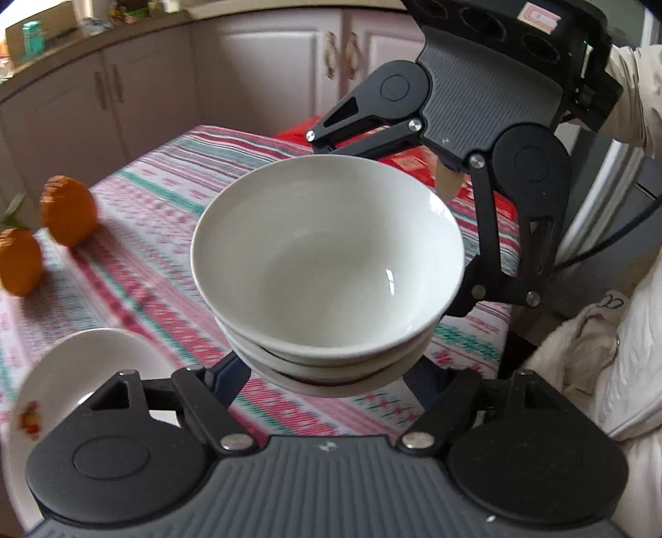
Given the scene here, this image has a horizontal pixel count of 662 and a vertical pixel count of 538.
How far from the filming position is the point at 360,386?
0.352ft

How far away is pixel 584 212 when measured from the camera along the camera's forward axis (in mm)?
452

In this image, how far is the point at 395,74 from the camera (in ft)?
0.48

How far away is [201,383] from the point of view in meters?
0.09

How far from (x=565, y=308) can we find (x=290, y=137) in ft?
3.54

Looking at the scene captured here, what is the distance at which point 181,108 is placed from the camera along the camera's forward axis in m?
0.97

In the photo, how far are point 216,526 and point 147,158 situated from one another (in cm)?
56.9

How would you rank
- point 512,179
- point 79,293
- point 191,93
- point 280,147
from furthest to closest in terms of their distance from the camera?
point 191,93
point 280,147
point 79,293
point 512,179

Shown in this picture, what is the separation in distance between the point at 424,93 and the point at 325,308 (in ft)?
0.42

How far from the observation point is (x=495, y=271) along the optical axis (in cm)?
13.1

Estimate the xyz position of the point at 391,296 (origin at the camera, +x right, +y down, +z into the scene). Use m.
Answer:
(0.031, 0.009, 0.150)

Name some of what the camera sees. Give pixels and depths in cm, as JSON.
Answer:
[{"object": "red box", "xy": [413, 162], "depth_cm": 46.7}, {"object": "patterned tablecloth", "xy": [165, 257], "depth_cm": 29.2}]

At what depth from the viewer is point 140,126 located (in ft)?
2.79

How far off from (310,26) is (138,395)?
3.063 feet

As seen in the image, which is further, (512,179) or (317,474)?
(512,179)

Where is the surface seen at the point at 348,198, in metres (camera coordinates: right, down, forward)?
(0.011, -0.042, 0.159)

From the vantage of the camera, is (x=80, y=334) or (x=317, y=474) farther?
(x=80, y=334)

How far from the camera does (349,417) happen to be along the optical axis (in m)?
0.20
